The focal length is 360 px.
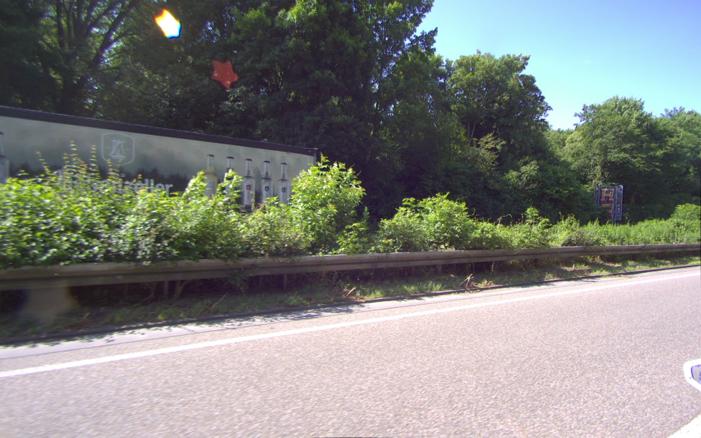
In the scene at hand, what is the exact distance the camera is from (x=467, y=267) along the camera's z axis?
31.7 ft

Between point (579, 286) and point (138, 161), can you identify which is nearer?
point (579, 286)

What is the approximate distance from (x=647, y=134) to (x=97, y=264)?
66732 mm

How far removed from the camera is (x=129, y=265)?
5.24 meters

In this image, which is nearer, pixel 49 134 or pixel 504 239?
pixel 504 239

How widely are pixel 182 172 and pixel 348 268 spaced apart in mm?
7734

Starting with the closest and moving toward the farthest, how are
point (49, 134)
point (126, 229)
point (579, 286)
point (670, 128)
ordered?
1. point (126, 229)
2. point (579, 286)
3. point (49, 134)
4. point (670, 128)

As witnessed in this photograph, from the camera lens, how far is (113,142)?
36.9 feet

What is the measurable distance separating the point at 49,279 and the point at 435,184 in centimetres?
2886

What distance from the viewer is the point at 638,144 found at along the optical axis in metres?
53.4

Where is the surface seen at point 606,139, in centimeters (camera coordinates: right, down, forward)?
(3357, -1045, 4761)

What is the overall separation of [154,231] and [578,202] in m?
48.7

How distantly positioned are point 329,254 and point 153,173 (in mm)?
8130

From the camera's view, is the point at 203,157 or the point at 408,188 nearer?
the point at 203,157

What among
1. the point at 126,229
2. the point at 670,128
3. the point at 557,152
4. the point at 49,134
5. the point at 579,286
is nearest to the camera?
the point at 126,229

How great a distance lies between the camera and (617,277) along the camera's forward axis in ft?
33.4

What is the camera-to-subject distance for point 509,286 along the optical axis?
330 inches

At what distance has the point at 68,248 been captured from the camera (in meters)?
5.04

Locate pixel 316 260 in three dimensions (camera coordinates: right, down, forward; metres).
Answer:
(-0.70, 0.71, 6.87)

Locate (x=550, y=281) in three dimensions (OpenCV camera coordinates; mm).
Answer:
(5047, 1475, 9180)

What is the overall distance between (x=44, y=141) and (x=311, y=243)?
9.08m

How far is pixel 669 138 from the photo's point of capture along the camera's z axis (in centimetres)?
4887

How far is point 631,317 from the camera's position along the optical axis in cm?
592
